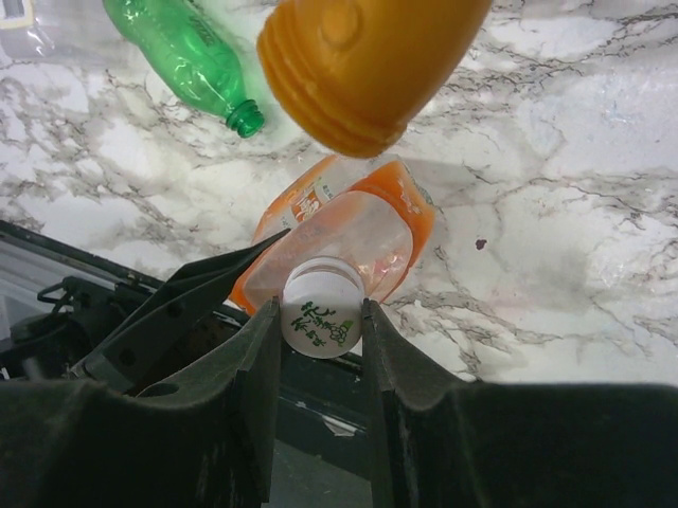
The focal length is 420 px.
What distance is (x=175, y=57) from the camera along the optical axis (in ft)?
1.07

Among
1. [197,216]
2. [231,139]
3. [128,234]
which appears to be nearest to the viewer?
[231,139]

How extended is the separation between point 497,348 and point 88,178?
48.5cm

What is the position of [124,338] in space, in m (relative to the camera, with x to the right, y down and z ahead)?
(-0.098, 0.037, 0.186)

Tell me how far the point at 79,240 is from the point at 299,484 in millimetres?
411

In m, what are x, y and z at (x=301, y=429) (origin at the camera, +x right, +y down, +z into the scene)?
(-0.046, 0.194, 0.466)

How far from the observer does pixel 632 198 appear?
0.28 meters

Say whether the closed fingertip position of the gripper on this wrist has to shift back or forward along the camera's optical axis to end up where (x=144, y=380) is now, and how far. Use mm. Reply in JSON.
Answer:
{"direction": "forward", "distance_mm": 51}

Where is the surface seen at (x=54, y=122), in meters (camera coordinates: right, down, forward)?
(-0.338, -0.159, 0.482)

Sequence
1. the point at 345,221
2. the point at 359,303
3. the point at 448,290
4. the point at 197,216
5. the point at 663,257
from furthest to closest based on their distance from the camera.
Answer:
the point at 197,216 > the point at 448,290 > the point at 663,257 > the point at 345,221 > the point at 359,303

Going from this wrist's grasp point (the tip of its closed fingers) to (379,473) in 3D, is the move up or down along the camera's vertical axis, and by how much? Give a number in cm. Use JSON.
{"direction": "down", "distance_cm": 2.8}

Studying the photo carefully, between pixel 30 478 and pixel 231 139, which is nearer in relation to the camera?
pixel 30 478

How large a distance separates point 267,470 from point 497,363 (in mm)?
294

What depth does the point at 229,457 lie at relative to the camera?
72 mm

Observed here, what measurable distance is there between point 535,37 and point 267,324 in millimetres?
277

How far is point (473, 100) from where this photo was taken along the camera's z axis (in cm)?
30.3

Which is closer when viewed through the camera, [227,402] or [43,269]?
[227,402]

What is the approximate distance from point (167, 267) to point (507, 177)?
0.37 metres

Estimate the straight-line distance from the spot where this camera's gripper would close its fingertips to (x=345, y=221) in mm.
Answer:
46

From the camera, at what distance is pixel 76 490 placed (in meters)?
0.04

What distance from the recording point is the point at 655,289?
29.2 centimetres

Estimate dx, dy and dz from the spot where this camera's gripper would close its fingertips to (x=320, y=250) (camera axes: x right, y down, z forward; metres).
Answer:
(-0.003, -0.022, 0.028)

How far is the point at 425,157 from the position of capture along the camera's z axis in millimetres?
328

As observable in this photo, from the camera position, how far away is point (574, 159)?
28.8 cm

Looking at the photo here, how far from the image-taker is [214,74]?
0.33m

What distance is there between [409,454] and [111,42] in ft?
1.60

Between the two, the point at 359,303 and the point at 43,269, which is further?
the point at 43,269
